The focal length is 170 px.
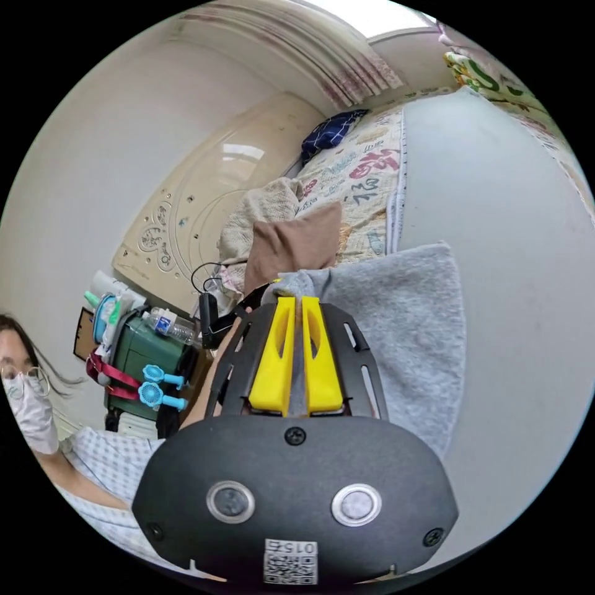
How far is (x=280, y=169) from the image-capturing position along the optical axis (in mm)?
1125

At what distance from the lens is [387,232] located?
1.015 feet

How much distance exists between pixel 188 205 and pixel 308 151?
96.4 centimetres

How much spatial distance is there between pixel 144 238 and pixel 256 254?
84.2 cm

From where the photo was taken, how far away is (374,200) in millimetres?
409

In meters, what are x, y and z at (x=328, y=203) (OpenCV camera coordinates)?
(0.106, -0.326, 0.528)

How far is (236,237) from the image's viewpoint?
2.409 feet

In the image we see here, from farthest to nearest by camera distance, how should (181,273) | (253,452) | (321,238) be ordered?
1. (181,273)
2. (321,238)
3. (253,452)

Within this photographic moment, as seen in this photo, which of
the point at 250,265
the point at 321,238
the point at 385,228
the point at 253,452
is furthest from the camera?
the point at 250,265

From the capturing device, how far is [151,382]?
22.30 inches

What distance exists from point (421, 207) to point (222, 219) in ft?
3.532

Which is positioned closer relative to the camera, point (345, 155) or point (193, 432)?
point (193, 432)

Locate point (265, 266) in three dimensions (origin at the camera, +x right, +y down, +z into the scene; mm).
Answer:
(-104, -114, 566)

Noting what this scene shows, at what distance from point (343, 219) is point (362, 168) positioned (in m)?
0.270

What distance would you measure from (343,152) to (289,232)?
0.633 metres

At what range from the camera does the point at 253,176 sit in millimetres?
1042

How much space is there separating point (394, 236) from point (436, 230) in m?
0.081

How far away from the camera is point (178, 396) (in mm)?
657

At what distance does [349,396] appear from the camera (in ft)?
0.198

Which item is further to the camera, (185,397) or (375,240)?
(185,397)

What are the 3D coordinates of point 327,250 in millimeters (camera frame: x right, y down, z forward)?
(78, -131, 432)

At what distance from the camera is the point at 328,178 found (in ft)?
2.152

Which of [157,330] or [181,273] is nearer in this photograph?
[157,330]
